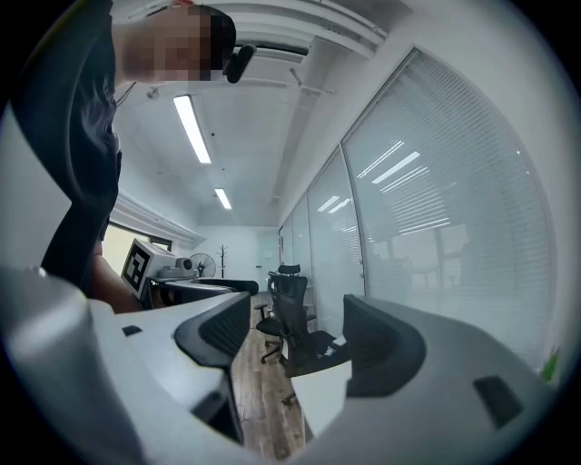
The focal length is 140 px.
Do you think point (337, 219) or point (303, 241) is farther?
point (303, 241)

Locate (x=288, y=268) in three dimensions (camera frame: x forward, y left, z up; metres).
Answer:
(2.067, 0.098, -0.650)

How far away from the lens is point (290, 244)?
3.435 meters

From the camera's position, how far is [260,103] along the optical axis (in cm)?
169.2

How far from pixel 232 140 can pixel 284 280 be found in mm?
2730

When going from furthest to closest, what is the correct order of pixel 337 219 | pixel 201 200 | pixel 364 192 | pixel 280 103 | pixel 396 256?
1. pixel 201 200
2. pixel 280 103
3. pixel 337 219
4. pixel 364 192
5. pixel 396 256

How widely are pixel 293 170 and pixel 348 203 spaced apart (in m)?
2.191

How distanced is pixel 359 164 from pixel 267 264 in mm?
4153

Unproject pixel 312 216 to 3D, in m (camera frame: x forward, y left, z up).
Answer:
(2.081, -0.279, 0.151)

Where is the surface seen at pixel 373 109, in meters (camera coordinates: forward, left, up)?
(0.814, -0.638, 0.946)

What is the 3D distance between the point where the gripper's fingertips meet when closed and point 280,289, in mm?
970

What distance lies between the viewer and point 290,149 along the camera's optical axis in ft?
9.076

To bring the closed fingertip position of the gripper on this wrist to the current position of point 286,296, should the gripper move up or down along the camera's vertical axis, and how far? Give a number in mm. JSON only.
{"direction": "down", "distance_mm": 401}

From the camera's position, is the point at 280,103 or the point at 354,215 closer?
the point at 354,215

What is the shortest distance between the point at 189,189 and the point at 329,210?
13.196ft

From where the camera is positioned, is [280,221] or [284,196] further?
[280,221]

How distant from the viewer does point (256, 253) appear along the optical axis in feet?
14.801

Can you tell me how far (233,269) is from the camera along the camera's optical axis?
426.0cm

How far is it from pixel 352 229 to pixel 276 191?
11.530 ft

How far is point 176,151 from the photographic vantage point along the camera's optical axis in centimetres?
208.7

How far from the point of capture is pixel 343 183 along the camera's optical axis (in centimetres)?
130.3

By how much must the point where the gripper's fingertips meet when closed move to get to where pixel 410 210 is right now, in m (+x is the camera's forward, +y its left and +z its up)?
(0.544, -0.677, 0.146)

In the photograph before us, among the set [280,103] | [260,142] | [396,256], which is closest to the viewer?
[396,256]

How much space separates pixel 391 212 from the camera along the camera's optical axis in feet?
2.581

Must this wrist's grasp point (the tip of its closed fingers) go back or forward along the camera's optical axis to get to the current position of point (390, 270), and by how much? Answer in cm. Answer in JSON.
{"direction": "forward", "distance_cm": 66.8}

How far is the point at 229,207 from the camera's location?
4000 millimetres

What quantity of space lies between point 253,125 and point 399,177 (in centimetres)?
247.2
